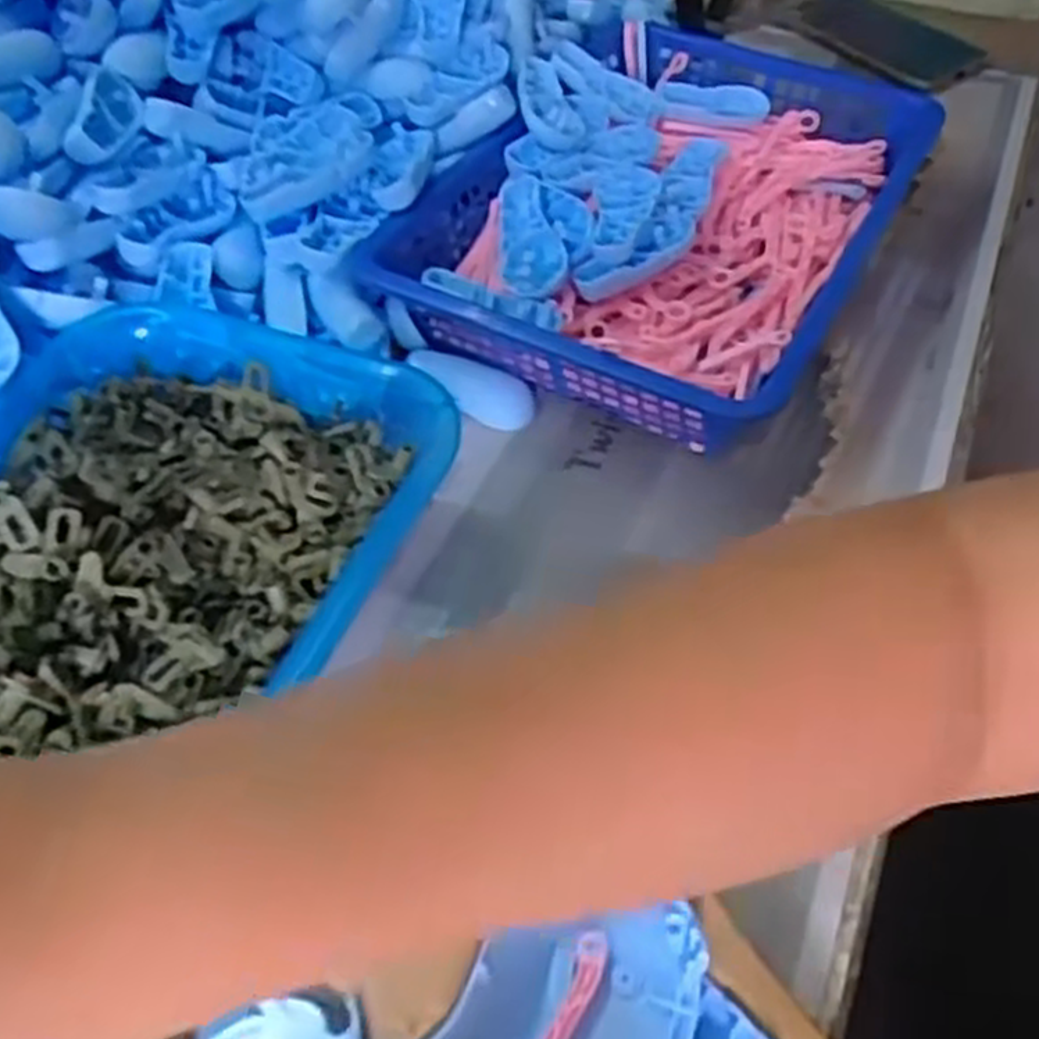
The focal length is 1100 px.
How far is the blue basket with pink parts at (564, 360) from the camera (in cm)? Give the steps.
Edge pixels: (378, 227), (797, 390)
True span ≈ 24.2 cm
Span in the image = √((797 − 378)² + (390 − 227)²) = 450 px
Distance from the camera = focal length × true span / span in the image = 1100 × 24.2 / 450 = 59.2 cm
